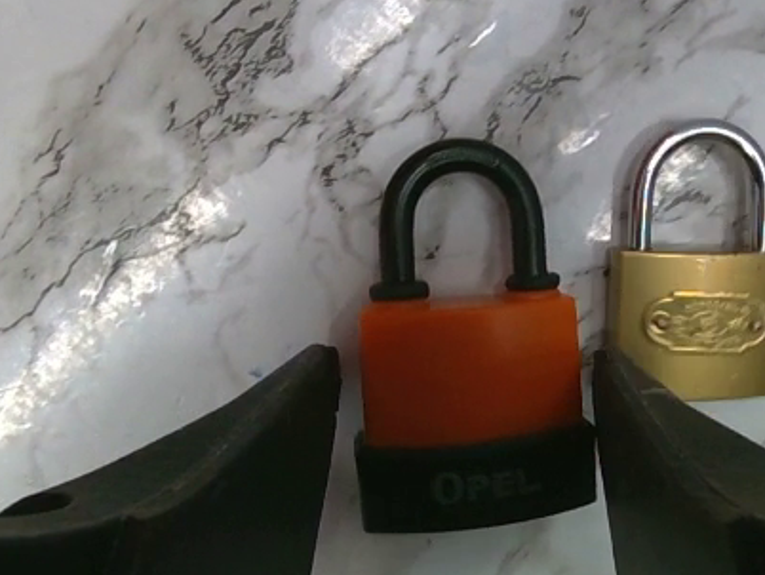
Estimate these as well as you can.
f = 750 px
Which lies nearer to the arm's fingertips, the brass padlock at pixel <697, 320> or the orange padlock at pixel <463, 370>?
the orange padlock
